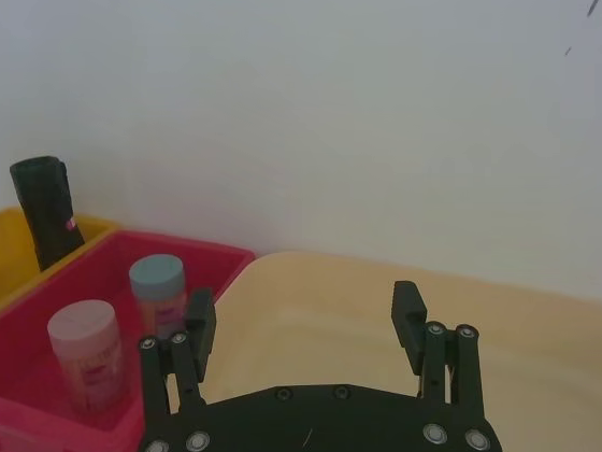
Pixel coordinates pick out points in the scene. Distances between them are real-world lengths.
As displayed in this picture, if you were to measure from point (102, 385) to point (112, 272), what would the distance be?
167 millimetres

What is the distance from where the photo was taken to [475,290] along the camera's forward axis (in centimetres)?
40.1

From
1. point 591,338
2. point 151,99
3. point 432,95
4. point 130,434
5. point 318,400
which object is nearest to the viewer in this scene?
point 318,400

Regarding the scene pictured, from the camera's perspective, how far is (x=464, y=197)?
0.377 meters

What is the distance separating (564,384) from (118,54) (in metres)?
0.523

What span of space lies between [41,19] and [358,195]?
0.378 m

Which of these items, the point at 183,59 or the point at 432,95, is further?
the point at 183,59

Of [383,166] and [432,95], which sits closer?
[432,95]

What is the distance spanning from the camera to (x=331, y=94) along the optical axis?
374 mm

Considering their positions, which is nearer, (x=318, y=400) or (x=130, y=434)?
(x=318, y=400)

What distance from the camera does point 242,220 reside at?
458 millimetres

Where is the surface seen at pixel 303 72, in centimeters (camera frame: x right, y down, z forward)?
(0.2, -13.6, 37.3)

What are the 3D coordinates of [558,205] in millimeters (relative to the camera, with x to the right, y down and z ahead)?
(213, -17, 355)

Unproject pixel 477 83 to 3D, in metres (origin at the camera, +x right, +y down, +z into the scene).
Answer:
(0.139, -0.112, 0.333)

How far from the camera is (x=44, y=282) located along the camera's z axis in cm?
39.0

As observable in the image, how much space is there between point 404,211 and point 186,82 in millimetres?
247

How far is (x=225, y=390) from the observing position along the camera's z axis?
0.369m

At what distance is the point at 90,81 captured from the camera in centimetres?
44.0

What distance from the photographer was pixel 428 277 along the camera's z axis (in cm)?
41.0

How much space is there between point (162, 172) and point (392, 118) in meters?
0.254

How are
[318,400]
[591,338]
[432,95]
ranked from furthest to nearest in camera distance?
[591,338]
[432,95]
[318,400]

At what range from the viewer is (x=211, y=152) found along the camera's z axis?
435 mm

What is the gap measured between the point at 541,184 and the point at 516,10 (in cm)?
13.7
